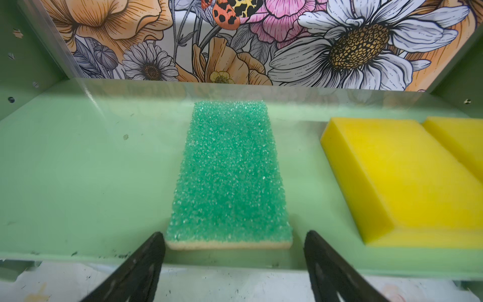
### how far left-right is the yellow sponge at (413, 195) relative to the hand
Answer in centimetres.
Right: 10 centimetres

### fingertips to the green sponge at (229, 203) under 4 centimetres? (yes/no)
Yes

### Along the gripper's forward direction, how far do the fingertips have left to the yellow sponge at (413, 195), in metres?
0.01 metres

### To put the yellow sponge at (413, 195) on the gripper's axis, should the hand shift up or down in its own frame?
Up

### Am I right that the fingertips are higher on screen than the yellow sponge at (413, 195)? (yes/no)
No

